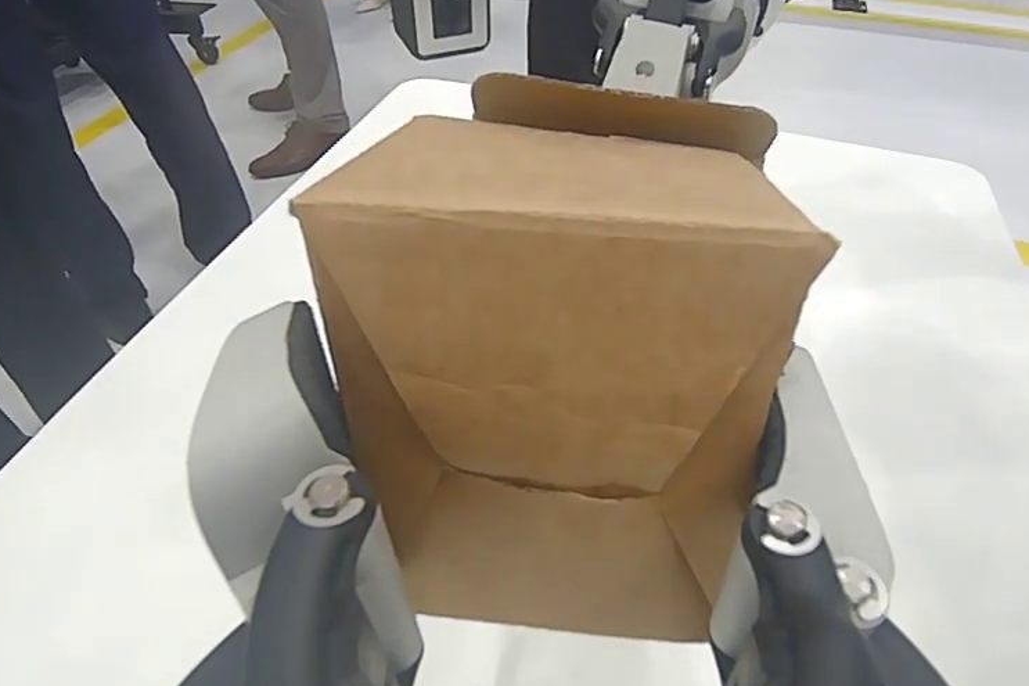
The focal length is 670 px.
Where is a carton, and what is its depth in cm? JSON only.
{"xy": [561, 306], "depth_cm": 9.0}
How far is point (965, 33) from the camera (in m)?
2.564
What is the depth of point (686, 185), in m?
0.099
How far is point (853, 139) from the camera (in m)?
1.974
